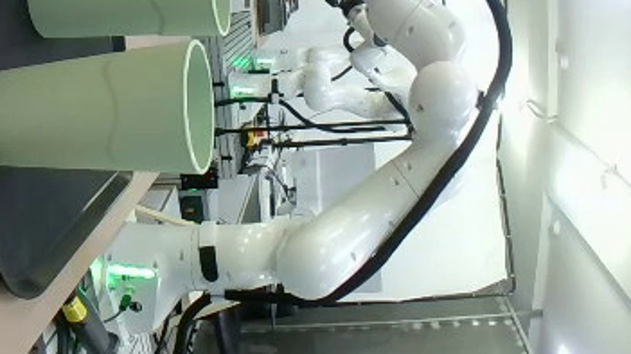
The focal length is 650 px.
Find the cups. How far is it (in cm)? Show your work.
Location: (96, 103)
Edges: (83, 58), (102, 169)
Size in pixels = √((102 - 83)² + (169 - 58)²) = 113 px
Actual size ≈ 7.1 cm
Distance from the camera = focal length × actual size / size in pixels = 650 × 7.1 / 113 = 40.8 cm
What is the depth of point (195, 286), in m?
1.035
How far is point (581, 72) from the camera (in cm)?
346.8
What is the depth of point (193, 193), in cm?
287.1
